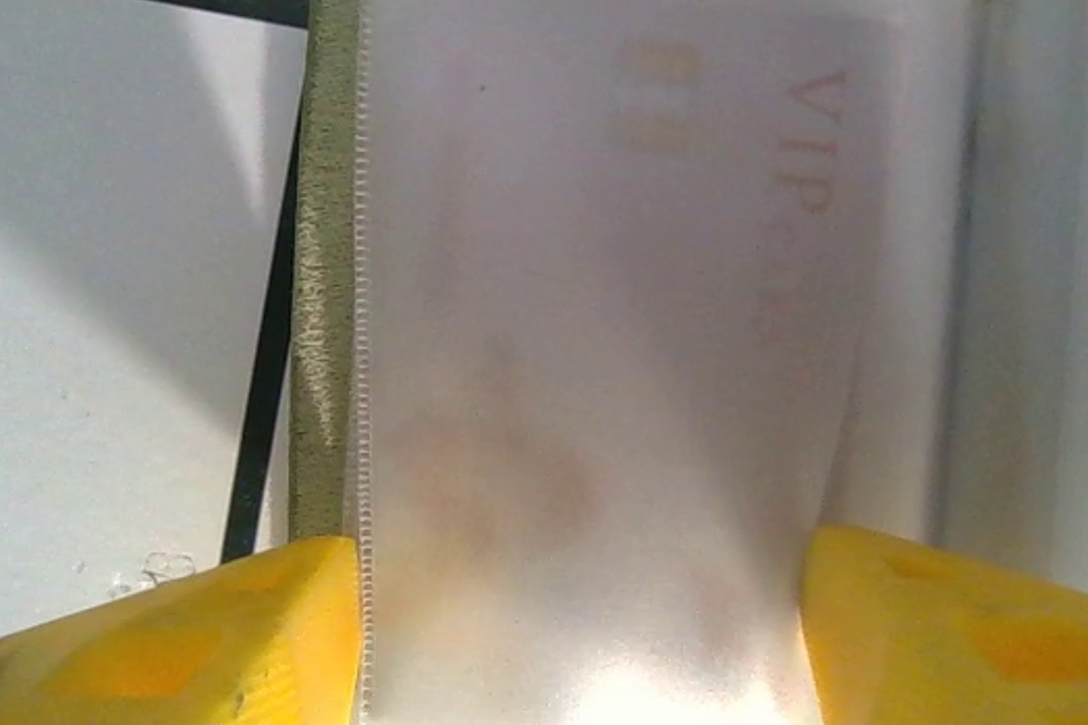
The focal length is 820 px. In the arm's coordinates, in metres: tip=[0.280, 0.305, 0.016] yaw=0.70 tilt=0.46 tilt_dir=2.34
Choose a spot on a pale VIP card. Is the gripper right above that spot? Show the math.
Pale VIP card: pixel (626, 167)
Spot straight below the gripper: (580, 577)
Offset right in the image ≈ 0.006 m
Offset up in the image ≈ 0.046 m
Image right, in the arm's axes = (cos(yaw), sin(yaw)) = (cos(0.70), sin(0.70)) = (0.765, 0.644)
Image up, in the arm's axes = (-sin(yaw), cos(yaw)) = (-0.644, 0.765)
Move = offset right × image right + offset up × image up = 0.006 × (0.765, 0.644) + 0.046 × (-0.644, 0.765) = (-0.025, 0.039) m
New position = tip + move = (0.280, 0.305) + (-0.025, 0.039) = (0.255, 0.344) m
Distance to move = √((-0.025)² + 0.039²) = 0.046 m
Lined up (within 0.02 m)? 0.046 ≥ 0.02, so no
